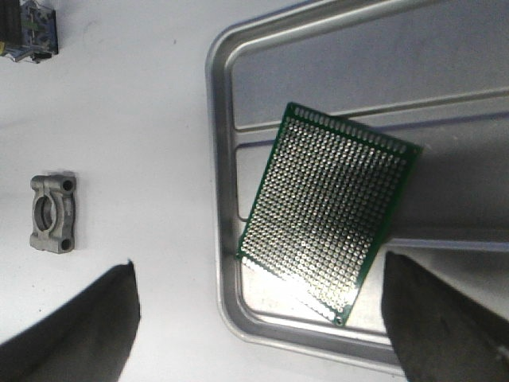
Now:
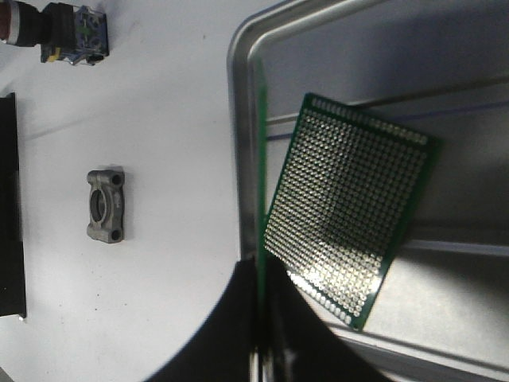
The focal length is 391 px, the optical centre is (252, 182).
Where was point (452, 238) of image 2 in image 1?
[429, 236]
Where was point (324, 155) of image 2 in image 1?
[306, 161]
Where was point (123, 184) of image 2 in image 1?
[75, 190]
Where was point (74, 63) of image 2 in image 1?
[17, 60]
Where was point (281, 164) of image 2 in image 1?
[262, 169]
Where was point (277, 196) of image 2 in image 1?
[258, 201]
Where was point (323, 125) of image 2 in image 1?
[306, 133]
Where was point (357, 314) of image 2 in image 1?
[340, 310]
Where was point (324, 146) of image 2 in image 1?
[307, 152]
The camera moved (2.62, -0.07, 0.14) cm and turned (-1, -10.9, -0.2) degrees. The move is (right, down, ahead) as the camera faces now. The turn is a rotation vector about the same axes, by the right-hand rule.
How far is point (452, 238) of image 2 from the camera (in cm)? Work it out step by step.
In image 1: (429, 236)
Lens distortion: small
Without the rotation = (429, 236) rotated by (1, 10.9, 0.2) degrees = (528, 236)
Disparity in x = 528 - 452 = 76 px
Pixels from centre = 528 - 252 = 276 px
Depth = (focal length * move right - pixels from centre * move ahead) / disparity = (391 * 2.62 - 276 * 0.14) / 76 = (1024.42 - 38.64) / 76 = 985.78 / 76 = 13.0 cm
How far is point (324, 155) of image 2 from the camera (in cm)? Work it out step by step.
In image 1: (306, 161)
Lens distortion: small
Without the rotation = (306, 161) rotated by (1, 10.9, 0.2) degrees = (385, 153)
Disparity in x = 385 - 324 = 61 px
Pixels from centre = 385 - 252 = 133 px
Depth = (focal length * move right - pixels from centre * move ahead) / disparity = (391 * 2.62 - 133 * 0.14) / 61 = (1024.42 - 18.62) / 61 = 1005.8 / 61 = 16.5 cm
